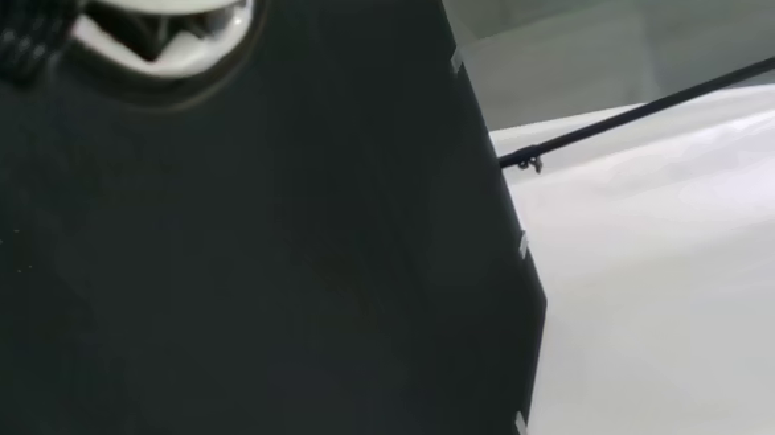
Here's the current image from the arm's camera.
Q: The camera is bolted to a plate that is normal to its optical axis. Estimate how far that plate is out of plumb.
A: 25 degrees.
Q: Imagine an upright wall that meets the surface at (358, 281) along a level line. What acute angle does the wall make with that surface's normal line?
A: 0 degrees.
